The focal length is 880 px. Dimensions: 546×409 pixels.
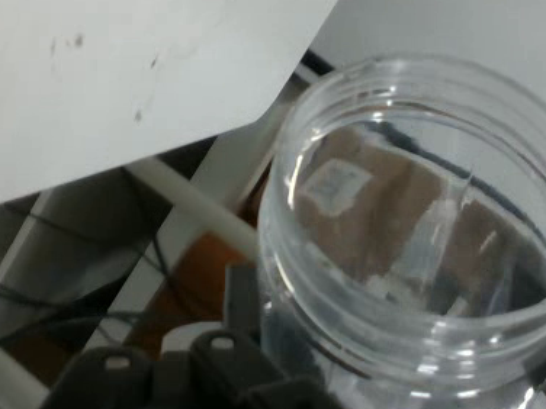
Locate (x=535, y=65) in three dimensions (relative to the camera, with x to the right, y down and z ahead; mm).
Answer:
(308, -164, 1047)

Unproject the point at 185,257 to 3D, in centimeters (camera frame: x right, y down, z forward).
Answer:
(-12.9, 7.8, 128.8)

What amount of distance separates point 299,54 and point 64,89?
1.190 ft

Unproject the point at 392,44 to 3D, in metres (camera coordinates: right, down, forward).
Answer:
(0.150, -0.202, 1.109)

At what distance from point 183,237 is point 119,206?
384 millimetres

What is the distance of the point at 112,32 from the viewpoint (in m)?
0.457

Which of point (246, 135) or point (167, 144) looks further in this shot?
point (246, 135)

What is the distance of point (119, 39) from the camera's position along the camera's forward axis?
1.542 ft

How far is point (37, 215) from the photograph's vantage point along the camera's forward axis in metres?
1.348

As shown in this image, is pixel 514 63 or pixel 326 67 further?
pixel 514 63

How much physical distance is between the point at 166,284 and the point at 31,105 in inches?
34.43

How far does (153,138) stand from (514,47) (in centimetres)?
59.2

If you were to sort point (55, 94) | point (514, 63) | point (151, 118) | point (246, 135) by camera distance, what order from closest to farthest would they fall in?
point (55, 94), point (151, 118), point (514, 63), point (246, 135)

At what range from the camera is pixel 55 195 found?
134.9 centimetres

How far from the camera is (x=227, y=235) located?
117.9 cm

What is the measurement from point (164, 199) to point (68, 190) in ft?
0.569

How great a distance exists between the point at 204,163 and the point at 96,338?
313 millimetres

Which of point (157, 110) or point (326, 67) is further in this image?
point (326, 67)

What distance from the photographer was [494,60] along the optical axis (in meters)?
1.061

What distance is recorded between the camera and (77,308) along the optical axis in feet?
5.818

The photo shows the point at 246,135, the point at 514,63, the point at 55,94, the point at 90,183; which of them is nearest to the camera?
the point at 55,94

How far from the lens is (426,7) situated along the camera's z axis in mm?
1078

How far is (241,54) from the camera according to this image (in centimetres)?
65.2
